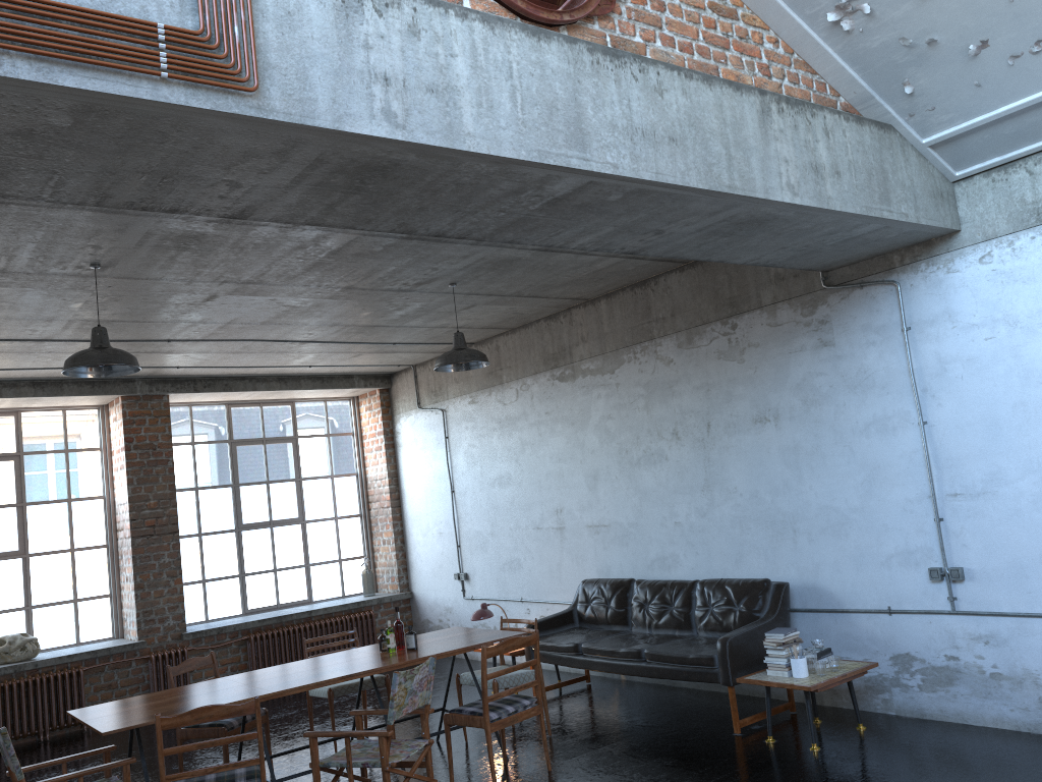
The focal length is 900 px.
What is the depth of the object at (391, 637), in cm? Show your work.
Endpoints: (388, 621), (393, 655)
Real span ~ 26.4 cm
Span in the image = sqrt((393 - 388)**2 + (655 - 621)**2) = 34 px
Depth = focal length * real span / span in the image = 900 * 26.4 / 34 = 698.8 cm
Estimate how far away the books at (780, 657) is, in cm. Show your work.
Endpoints: (766, 655), (792, 658)
Real span ~ 19.8 cm
Span in the image = sqrt((792 - 766)**2 + (658 - 655)**2) = 26 px
Depth = focal length * real span / span in the image = 900 * 19.8 / 26 = 685.4 cm
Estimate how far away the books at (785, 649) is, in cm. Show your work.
Endpoints: (765, 648), (800, 647)
Real span ~ 26.0 cm
Span in the image = sqrt((800 - 765)**2 + (648 - 647)**2) = 35 px
Depth = focal length * real span / span in the image = 900 * 26.0 / 35 = 668.6 cm
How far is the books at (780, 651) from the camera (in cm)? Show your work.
Endpoints: (765, 652), (792, 651)
Real span ~ 19.8 cm
Span in the image = sqrt((792 - 765)**2 + (652 - 651)**2) = 27 px
Depth = focal length * real span / span in the image = 900 * 19.8 / 27 = 660.0 cm
